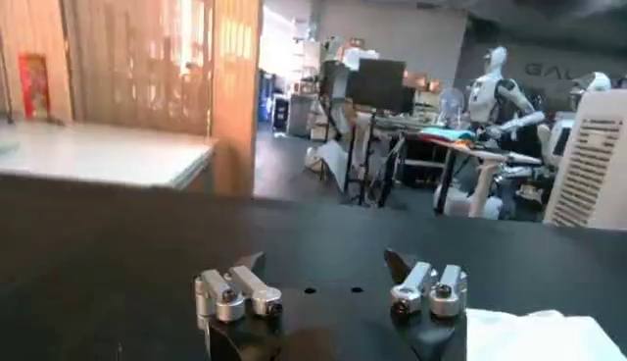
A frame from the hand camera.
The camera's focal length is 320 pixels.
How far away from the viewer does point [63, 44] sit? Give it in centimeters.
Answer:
The camera is 116 cm from point [63, 44].
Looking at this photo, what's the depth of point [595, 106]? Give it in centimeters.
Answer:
Depth: 135 cm.
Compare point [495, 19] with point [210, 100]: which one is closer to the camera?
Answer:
Point [210, 100], I think.
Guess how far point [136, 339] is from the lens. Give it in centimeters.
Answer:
27 cm.
